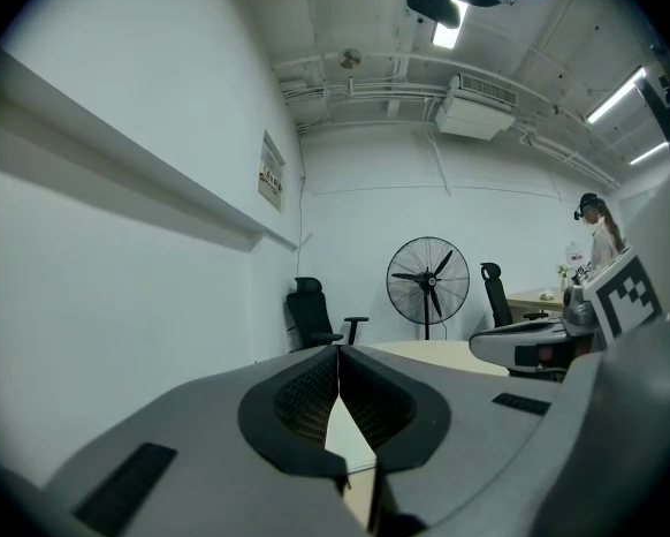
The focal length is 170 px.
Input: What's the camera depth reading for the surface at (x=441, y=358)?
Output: 0.63 metres.
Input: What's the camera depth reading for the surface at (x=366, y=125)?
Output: 1.95 metres.
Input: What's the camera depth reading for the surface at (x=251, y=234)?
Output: 1.19 metres.
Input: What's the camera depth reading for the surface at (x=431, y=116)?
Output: 1.82 metres.
